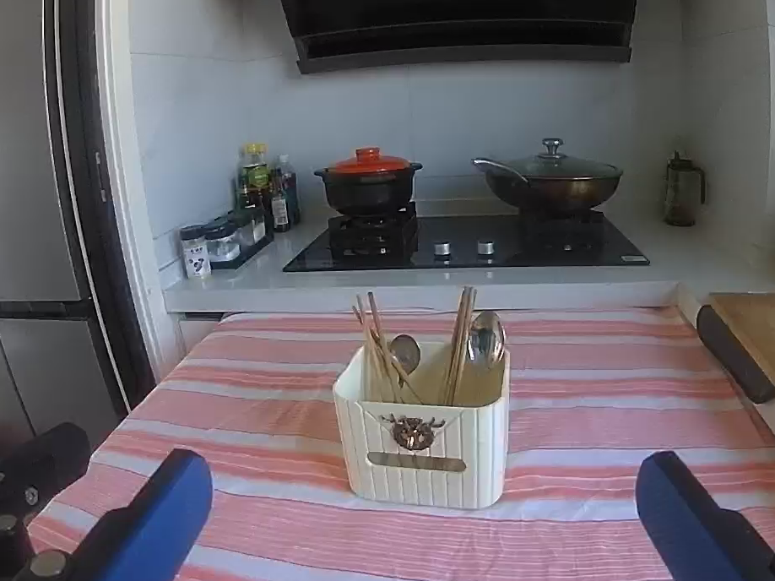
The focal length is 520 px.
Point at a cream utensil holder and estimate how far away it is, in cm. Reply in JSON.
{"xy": [437, 455], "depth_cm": 46.8}
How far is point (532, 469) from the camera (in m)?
0.531
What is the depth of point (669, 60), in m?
1.224
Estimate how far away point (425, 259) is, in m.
1.066
